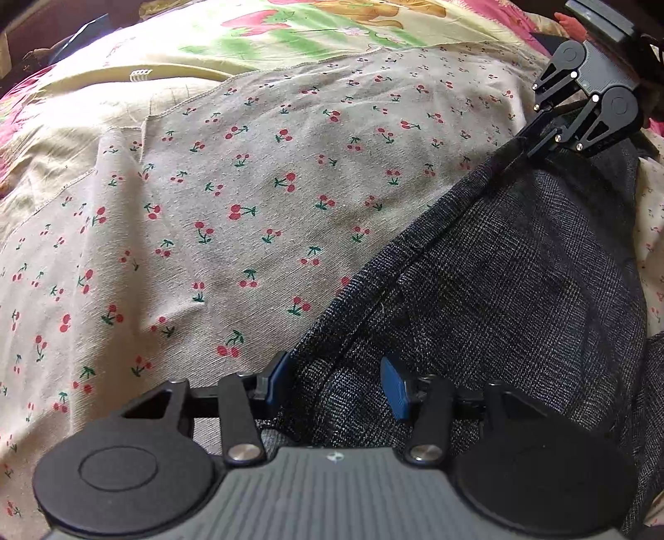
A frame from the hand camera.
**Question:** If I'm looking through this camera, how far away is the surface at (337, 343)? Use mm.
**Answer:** 151 millimeters

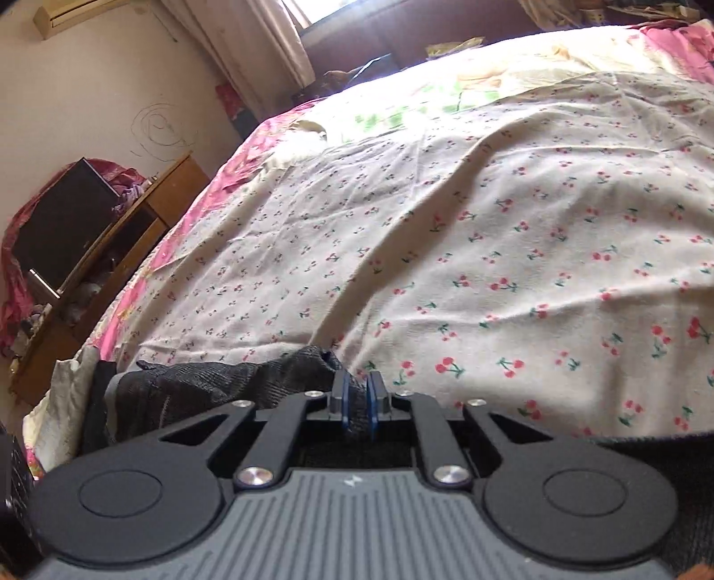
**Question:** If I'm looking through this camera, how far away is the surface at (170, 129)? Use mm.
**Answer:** 1749 millimeters

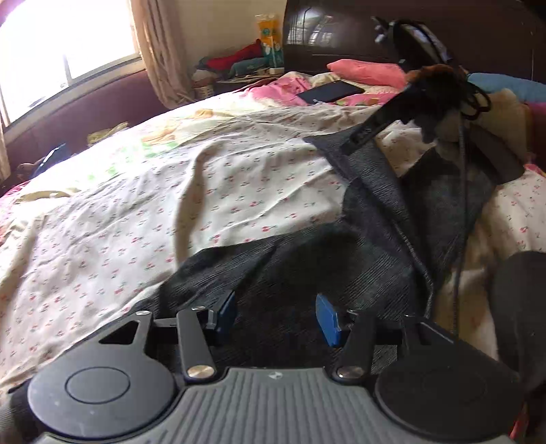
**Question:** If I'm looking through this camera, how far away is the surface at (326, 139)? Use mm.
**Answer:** 445 millimeters

